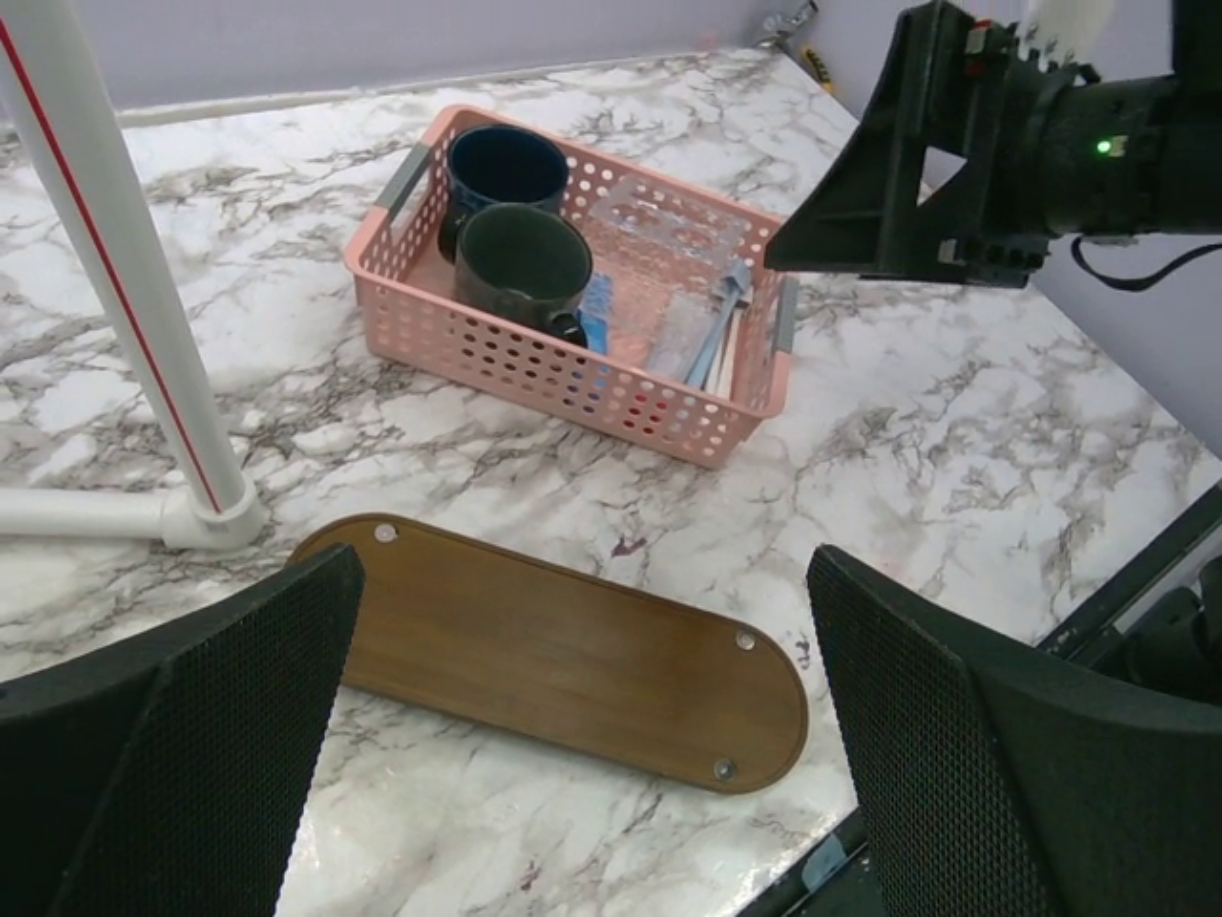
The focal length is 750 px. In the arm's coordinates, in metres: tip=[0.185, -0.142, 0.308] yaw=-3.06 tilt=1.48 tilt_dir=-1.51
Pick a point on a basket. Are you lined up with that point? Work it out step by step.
Basket: pixel (552, 381)
Going straight down, the gripper lands at: (467, 823)
Gap right in the picture ≈ 0.023 m
Gap up in the picture ≈ 0.268 m
Picture right, in the arm's axes = (cos(yaw), sin(yaw)) = (cos(-3.06), sin(-3.06)) = (-0.997, -0.082)
Picture up, in the arm's axes = (-sin(yaw), cos(yaw)) = (0.082, -0.997)
Move = gap right * picture right + gap up * picture up = 0.023 * (-0.997, -0.082) + 0.268 * (0.082, -0.997) = (-0.001, -0.269) m
Goal = tip + move = (0.185, -0.142) + (-0.001, -0.269) = (0.184, -0.411) m
Length of the move = sqrt((-0.001)^2 + (-0.269)^2) = 0.269 m
Lined up (within 0.02 m)? 0.269 >= 0.02, so no
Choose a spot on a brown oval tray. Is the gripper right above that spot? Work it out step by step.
Brown oval tray: pixel (552, 650)
Going straight down, the gripper lands at: (467, 823)
Gap right in the picture ≈ 0.036 m
Gap up in the picture ≈ 0.087 m
Picture right, in the arm's axes = (cos(yaw), sin(yaw)) = (cos(-3.06), sin(-3.06)) = (-0.997, -0.082)
Picture up, in the arm's axes = (-sin(yaw), cos(yaw)) = (0.082, -0.997)
Move = gap right * picture right + gap up * picture up = 0.036 * (-0.997, -0.082) + 0.087 * (0.082, -0.997) = (-0.029, -0.090) m
Goal = tip + move = (0.185, -0.142) + (-0.029, -0.090) = (0.156, -0.232) m
Length of the move = sqrt((-0.029)^2 + (-0.090)^2) = 0.095 m
Lined up (within 0.02 m)? 0.095 >= 0.02, so no
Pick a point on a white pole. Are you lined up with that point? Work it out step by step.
White pole: pixel (117, 247)
Going straight down, the gripper lands at: (467, 823)
Gap right in the picture ≈ -0.146 m
Gap up in the picture ≈ 0.127 m
Picture right, in the arm's axes = (cos(yaw), sin(yaw)) = (cos(-3.06), sin(-3.06)) = (-0.997, -0.082)
Picture up, in the arm's axes = (-sin(yaw), cos(yaw)) = (0.082, -0.997)
Move = gap right * picture right + gap up * picture up = -0.146 * (-0.997, -0.082) + 0.127 * (0.082, -0.997) = (0.156, -0.115) m
Goal = tip + move = (0.185, -0.142) + (0.156, -0.115) = (0.341, -0.257) m
Length of the move = sqrt(0.156^2 + (-0.115)^2) = 0.194 m
Lined up (within 0.02 m)? 0.194 >= 0.02, so no
